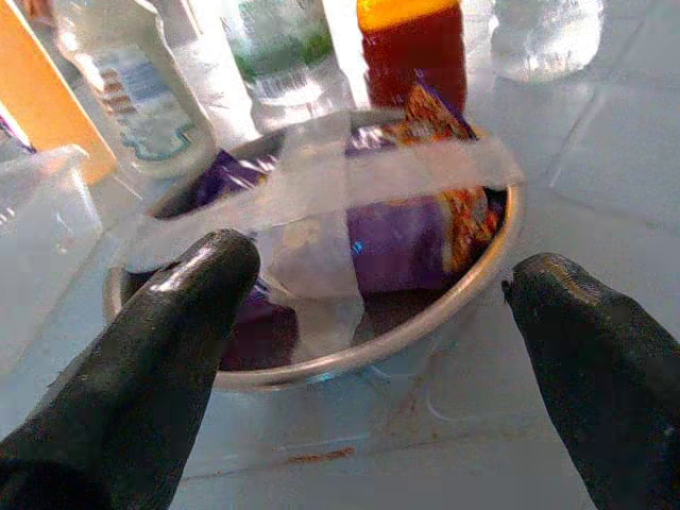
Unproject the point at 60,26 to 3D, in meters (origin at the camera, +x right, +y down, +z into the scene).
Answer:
(-0.152, -0.122, 0.233)

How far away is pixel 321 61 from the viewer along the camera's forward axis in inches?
9.25

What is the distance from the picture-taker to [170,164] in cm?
29.4

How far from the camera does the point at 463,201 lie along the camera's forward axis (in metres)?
0.142

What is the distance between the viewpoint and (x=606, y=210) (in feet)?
0.580

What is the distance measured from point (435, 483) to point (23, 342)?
0.674ft

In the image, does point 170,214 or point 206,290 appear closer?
point 206,290

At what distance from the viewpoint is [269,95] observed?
0.249 meters

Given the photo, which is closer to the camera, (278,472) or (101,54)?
(278,472)

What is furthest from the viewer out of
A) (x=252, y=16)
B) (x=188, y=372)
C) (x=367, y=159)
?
(x=252, y=16)

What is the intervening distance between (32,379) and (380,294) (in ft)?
0.527

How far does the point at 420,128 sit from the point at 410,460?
134 millimetres

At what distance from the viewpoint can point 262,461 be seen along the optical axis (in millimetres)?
130

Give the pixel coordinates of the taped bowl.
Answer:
(319, 276)

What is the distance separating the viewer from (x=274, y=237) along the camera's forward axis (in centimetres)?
14.4

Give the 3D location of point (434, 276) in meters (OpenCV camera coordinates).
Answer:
(0.031, 0.009, 0.142)

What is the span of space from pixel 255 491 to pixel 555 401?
0.088 m

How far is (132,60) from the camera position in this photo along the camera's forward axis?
0.843ft
